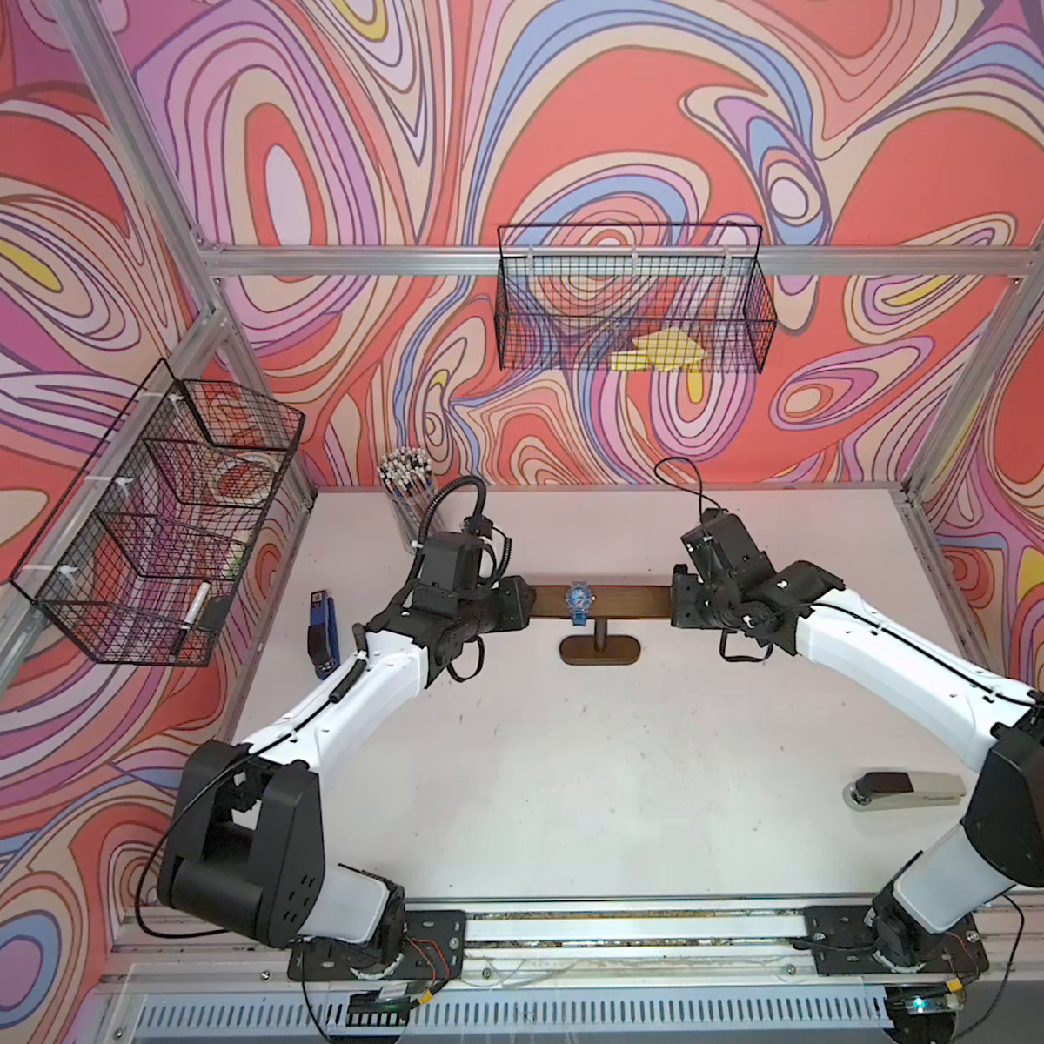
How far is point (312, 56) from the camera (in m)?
0.751
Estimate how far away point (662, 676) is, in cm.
98.0
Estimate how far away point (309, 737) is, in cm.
47.4
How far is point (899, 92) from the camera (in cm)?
78.5
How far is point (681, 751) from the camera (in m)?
0.901
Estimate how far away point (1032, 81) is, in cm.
76.8
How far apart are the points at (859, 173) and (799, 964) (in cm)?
99.5
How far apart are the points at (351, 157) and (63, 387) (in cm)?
44.6
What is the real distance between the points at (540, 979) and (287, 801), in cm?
47.3
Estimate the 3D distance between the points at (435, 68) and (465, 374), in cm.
42.2
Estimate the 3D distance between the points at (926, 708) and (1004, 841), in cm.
10.3
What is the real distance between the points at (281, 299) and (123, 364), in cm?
26.1
